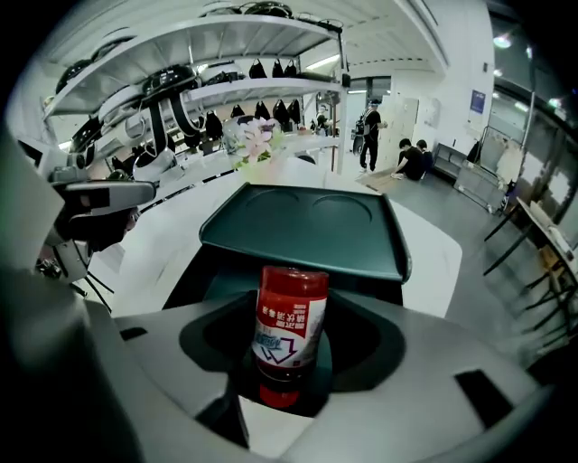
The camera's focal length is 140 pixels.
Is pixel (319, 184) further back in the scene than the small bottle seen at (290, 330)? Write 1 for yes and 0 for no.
1
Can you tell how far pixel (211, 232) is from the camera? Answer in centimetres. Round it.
17
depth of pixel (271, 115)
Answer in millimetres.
1188
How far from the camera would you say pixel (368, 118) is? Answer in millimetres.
2191
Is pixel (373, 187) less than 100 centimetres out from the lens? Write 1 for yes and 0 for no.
0
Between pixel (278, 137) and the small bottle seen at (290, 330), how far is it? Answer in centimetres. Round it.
43
